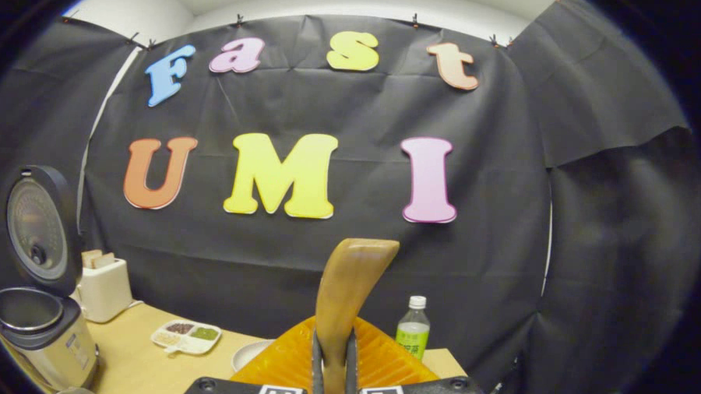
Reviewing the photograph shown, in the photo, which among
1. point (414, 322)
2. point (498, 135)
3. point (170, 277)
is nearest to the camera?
point (414, 322)

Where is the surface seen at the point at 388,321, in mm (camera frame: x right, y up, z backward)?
(124, -428, -671)

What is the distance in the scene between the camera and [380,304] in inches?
26.94

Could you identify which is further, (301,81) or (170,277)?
(301,81)

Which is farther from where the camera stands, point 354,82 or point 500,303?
point 354,82

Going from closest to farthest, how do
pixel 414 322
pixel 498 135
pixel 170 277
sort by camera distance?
pixel 414 322
pixel 170 277
pixel 498 135

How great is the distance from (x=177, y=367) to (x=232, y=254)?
1.462ft

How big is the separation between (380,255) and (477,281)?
2.438 ft

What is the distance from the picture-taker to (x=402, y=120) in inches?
31.54

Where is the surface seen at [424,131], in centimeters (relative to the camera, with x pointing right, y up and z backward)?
(25.1, 25.4, -79.0)

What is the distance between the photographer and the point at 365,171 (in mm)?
778

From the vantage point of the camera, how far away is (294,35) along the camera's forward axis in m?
0.83

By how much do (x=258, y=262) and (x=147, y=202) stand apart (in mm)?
488

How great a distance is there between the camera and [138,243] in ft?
2.06

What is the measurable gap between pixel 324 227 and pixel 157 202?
60.0cm

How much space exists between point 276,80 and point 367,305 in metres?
0.92

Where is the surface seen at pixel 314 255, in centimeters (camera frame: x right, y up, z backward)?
(-10.7, -19.5, -72.0)

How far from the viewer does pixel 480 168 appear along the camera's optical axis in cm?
75.1

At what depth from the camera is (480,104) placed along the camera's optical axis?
0.78m

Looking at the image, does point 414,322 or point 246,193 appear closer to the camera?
point 414,322

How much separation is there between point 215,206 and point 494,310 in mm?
994

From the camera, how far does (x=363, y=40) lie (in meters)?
0.84

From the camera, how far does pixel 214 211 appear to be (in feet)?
2.34
